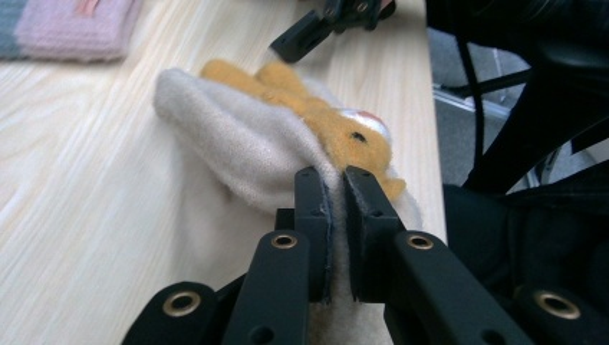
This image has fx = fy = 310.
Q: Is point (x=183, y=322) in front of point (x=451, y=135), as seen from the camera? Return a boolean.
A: True
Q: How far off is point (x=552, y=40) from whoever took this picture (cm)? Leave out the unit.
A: 28.0
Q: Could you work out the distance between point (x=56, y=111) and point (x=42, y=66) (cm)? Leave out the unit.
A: 3.7
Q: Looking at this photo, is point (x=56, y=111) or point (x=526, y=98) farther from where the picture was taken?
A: point (x=526, y=98)
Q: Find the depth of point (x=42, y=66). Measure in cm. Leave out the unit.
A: 18.5
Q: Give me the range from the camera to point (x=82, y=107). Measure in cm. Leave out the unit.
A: 17.8
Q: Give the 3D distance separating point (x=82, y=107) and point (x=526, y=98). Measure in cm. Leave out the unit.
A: 42.6
